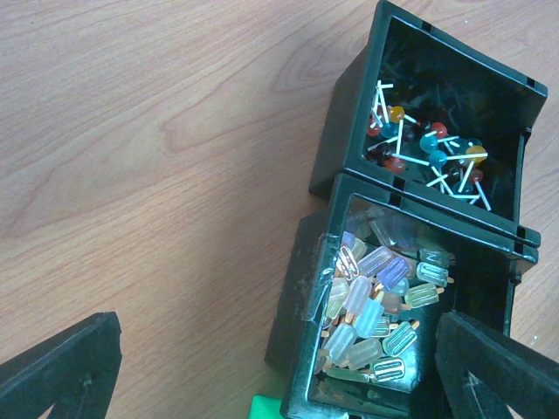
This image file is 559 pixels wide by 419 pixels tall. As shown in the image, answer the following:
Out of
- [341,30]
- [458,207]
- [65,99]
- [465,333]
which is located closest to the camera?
[465,333]

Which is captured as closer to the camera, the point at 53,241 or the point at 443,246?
the point at 53,241

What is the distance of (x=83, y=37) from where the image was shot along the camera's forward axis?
228 millimetres

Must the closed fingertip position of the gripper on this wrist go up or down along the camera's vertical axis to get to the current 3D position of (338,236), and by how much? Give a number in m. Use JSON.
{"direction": "up", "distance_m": 0.022}

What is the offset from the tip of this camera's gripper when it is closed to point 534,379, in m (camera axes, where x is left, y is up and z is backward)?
(-0.045, 0.004, 0.035)

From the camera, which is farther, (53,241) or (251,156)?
(251,156)

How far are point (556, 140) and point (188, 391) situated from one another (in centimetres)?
41.9

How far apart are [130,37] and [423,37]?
199 millimetres

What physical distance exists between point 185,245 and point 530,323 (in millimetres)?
303

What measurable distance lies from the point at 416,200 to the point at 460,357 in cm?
12.0

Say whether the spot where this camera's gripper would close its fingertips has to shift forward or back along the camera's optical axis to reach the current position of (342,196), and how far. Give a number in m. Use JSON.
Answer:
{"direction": "forward", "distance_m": 0.081}

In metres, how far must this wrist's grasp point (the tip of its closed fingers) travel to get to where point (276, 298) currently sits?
0.143

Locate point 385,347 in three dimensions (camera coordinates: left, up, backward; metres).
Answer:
(-0.079, -0.099, -0.246)

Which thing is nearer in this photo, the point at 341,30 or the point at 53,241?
the point at 53,241

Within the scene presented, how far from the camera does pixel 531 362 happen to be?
64 millimetres

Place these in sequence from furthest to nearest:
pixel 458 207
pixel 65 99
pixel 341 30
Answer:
pixel 341 30, pixel 65 99, pixel 458 207

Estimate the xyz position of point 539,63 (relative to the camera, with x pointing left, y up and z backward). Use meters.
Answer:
(-0.286, 0.161, -0.368)

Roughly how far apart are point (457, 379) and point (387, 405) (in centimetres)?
18.4

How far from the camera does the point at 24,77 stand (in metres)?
0.213

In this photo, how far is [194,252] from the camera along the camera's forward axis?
224 mm

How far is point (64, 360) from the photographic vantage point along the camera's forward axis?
72mm

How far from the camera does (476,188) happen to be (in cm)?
28.4

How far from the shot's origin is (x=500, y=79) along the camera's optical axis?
0.776 ft

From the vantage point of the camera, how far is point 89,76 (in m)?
0.225

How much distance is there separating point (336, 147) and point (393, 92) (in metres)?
0.108

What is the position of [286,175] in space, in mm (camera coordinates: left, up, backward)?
(-8, 26, -254)

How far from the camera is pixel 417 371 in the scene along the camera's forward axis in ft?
0.828
